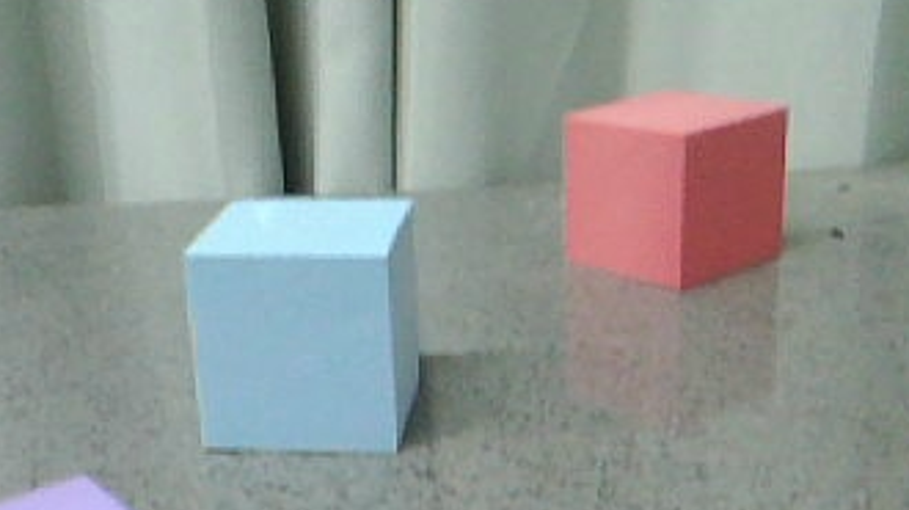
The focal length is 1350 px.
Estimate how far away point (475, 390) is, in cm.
44.5
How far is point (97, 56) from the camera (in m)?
0.699
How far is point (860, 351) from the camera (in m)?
0.452
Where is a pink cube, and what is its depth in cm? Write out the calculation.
Position in the image: (670, 175)
Edge pixels: (566, 190), (783, 190)
Span in the image = 783 - 566 = 217 px
Actual span ≈ 8.4 cm
Distance = focal length · actual span / span in the image = 1350 · 8.4 / 217 = 52.3 cm
